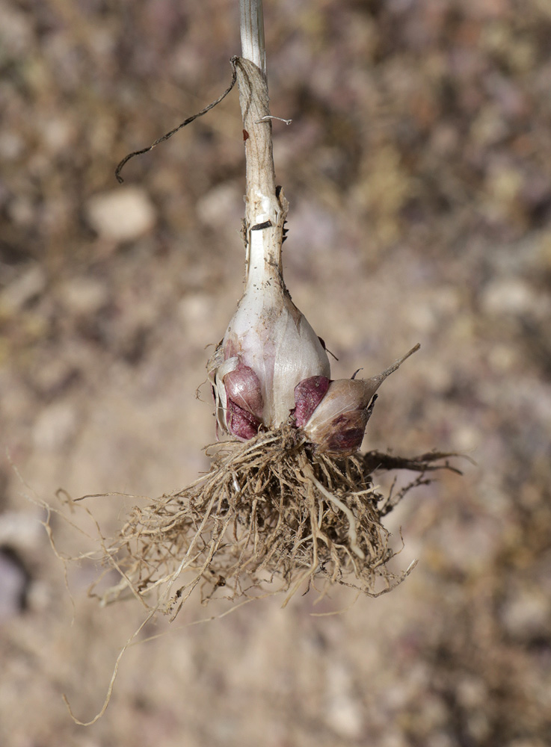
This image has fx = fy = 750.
[INFO] distance from camera to the bulb papery skin at column 274, row 347: 14 centimeters.
[INFO] the bulb papery skin at column 274, row 347_width: 2 centimeters.
[INFO] closer to camera (the pale rock at column 121, row 214 vs the fine white root at column 345, row 512): The fine white root.
[INFO] lens-to-tangled root at column 262, row 527 distance: 15 centimeters.
[INFO] the tangled root at column 262, row 527 or the fine white root at column 345, row 512 larger: The tangled root.
